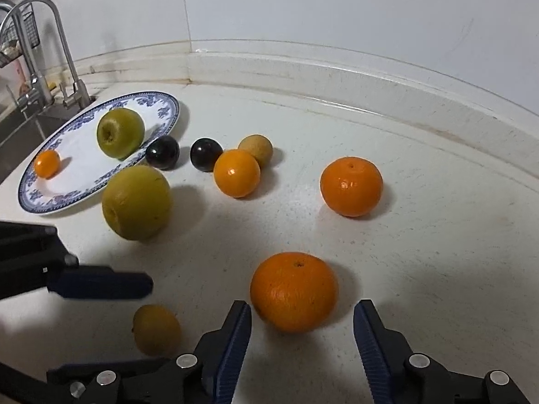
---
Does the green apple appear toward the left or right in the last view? left
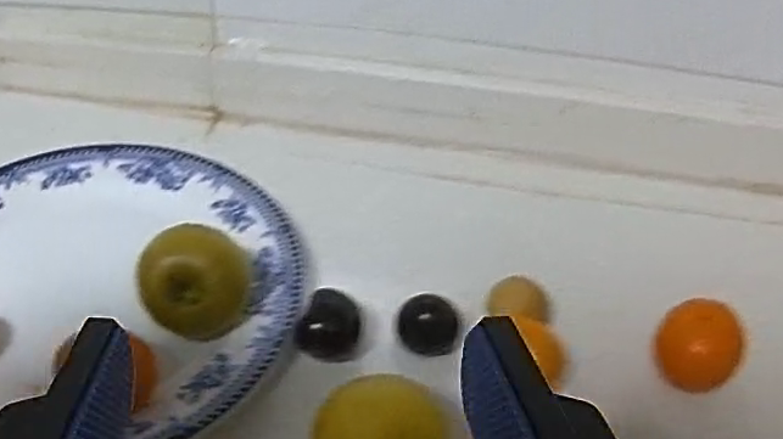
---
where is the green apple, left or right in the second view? left
